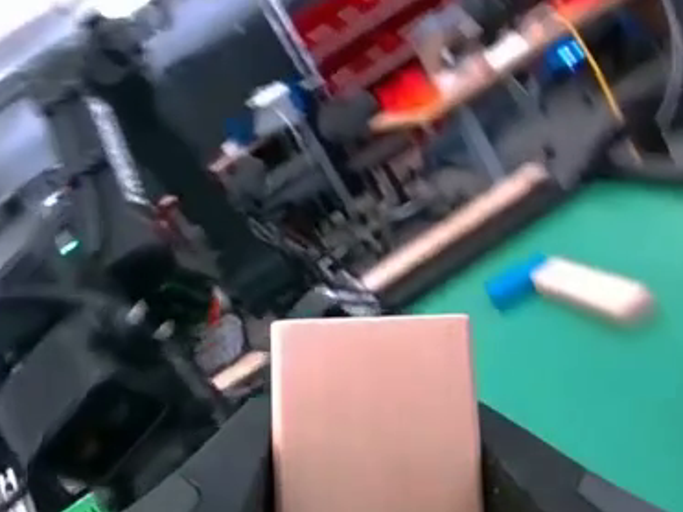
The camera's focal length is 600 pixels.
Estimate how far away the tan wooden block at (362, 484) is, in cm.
8.2
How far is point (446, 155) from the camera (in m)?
3.366
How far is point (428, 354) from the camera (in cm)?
8.3
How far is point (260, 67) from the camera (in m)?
4.347
